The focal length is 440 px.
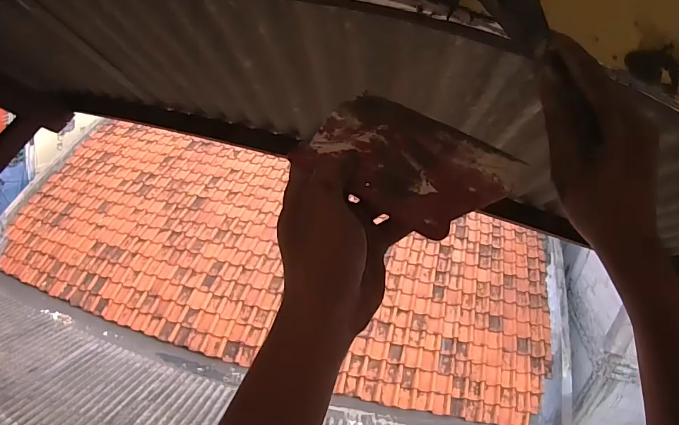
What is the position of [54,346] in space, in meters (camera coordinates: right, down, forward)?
(-2.650, 1.135, 3.258)

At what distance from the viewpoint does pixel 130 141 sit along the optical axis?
6.373 m

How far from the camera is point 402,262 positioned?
493.9 cm

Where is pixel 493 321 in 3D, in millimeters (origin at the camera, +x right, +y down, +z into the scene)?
(1716, 1192, 4548)

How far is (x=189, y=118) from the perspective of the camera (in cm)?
132.8

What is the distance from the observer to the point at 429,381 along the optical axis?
3.911 metres

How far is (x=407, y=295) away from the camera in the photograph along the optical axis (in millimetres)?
4616

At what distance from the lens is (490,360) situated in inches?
166.97

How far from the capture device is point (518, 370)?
4.159 metres

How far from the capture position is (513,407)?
3833 mm

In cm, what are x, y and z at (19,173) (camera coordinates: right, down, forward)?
(-552.4, -84.1, 605.7)

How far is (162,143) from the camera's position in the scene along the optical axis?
625.1cm
